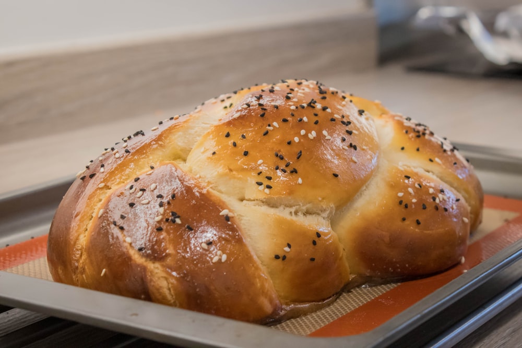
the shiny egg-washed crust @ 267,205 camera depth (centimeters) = 54
